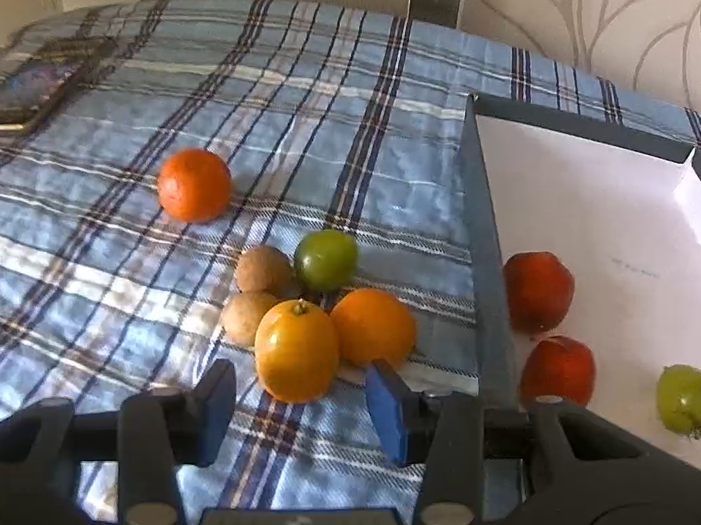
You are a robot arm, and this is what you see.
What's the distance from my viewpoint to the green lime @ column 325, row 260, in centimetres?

21.0

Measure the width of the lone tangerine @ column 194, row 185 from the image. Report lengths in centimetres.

3.9

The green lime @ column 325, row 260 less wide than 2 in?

yes

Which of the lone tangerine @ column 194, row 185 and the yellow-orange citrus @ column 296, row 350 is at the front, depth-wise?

yellow-orange citrus

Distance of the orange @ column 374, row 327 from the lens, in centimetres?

18.0

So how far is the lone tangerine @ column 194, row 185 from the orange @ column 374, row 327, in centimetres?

11.2

